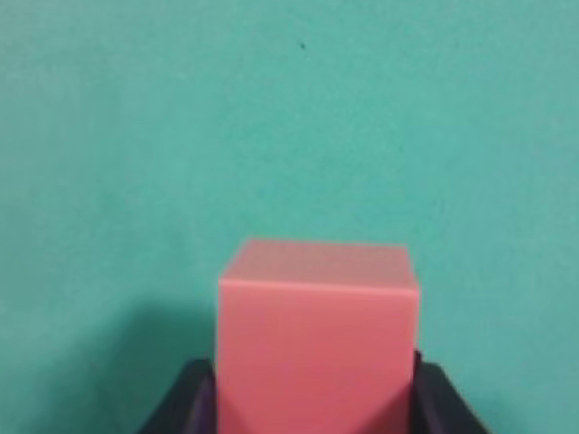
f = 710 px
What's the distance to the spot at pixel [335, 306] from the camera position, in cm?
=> 10.9
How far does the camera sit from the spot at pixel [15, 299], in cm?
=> 18.5
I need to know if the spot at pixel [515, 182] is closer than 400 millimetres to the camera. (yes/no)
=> Yes
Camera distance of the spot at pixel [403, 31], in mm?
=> 204
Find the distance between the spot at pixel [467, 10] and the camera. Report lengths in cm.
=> 20.6
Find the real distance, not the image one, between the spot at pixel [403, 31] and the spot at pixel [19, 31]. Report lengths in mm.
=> 105
